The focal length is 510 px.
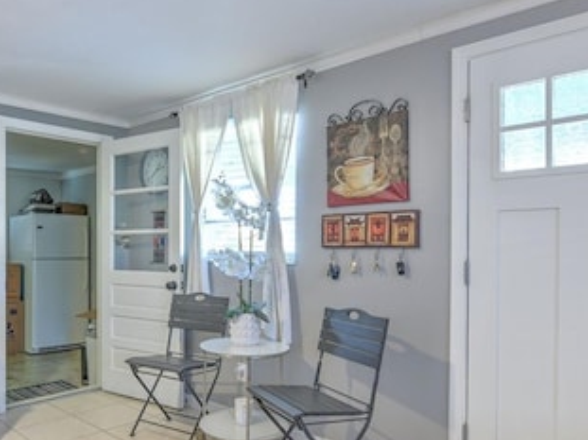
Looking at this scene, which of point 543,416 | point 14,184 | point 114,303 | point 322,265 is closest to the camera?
point 543,416

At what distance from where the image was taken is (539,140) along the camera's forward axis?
8.06 feet

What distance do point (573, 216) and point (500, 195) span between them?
0.29 meters

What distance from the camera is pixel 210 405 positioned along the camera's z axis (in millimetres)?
3408

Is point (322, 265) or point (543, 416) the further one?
point (322, 265)

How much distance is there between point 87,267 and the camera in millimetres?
5950

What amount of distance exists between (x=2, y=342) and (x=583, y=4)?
12.3 ft

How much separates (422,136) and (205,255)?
1599 mm

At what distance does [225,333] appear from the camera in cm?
320

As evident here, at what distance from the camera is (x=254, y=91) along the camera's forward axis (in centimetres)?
325

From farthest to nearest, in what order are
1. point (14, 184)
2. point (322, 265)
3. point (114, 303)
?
point (14, 184) > point (114, 303) > point (322, 265)

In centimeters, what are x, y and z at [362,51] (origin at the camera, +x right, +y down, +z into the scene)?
(33, -88, 294)

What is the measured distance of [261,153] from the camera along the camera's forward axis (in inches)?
125

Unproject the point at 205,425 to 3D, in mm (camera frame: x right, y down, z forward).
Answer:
(-511, 1180, 2756)

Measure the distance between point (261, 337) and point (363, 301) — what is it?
23.5 inches

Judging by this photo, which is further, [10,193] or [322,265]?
[10,193]

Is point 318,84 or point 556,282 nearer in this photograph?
point 556,282

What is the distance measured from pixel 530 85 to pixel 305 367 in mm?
1793

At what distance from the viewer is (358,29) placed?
2730 mm

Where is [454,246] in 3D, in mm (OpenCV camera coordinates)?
(729, 143, 2597)

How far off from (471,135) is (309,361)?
1.47 m

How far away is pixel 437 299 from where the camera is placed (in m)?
2.63

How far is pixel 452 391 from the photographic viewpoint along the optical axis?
8.33 feet
